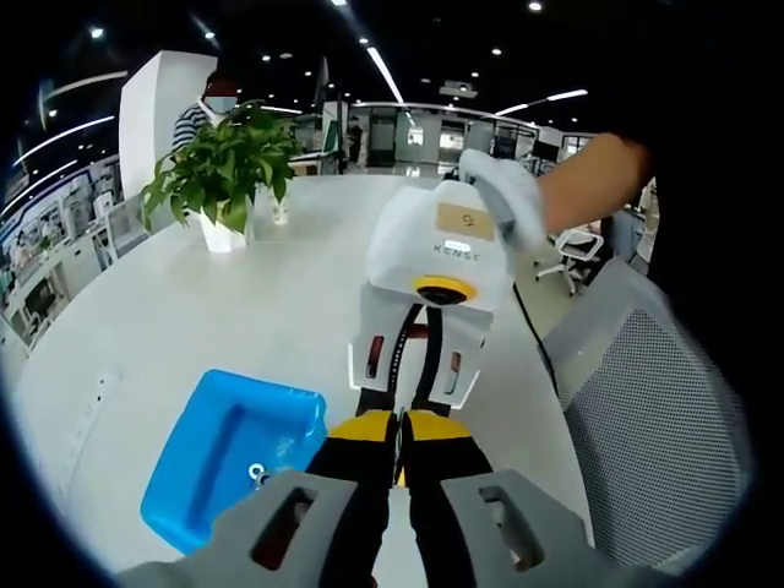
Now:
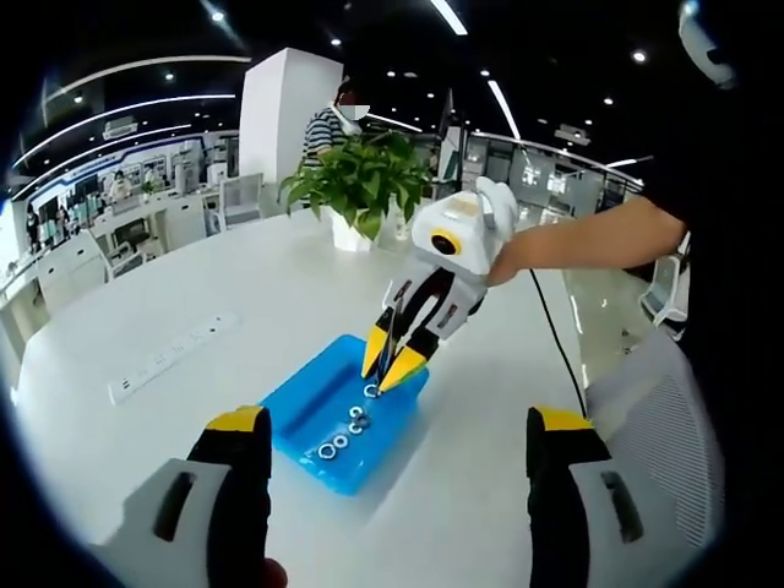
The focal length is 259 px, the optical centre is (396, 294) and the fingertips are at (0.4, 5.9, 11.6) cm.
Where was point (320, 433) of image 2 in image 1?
[227, 505]
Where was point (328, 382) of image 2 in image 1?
[216, 438]
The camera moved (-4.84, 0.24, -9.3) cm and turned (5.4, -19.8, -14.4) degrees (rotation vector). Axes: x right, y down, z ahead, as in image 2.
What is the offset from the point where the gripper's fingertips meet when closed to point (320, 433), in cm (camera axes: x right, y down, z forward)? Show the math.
Match in image 1: (227, 505)
Lens distortion: too large to triangulate
Depth by eye ≈ 24.5 cm
Right of the camera ≈ -8.3 cm
Down from the camera ≈ 15.2 cm
From the fingertips = (right, down, depth) - fingertips = (-8.3, 15.2, 24.5) - (0.4, 5.9, 11.6) = (-8.7, 9.3, 12.9) cm
If I closed now, would that point be between the fingertips? no
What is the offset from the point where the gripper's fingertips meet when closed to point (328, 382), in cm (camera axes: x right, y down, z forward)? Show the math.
Match in image 1: (216, 438)
Lens distortion: too large to triangulate
Depth by eye ≈ 30.3 cm
Right of the camera ≈ -8.4 cm
Down from the camera ≈ 11.1 cm
From the fingertips = (right, down, depth) - fingertips = (-8.4, 11.1, 30.3) - (0.4, 5.9, 11.6) = (-8.8, 5.2, 18.7) cm
If I closed now, would that point be between the fingertips? no
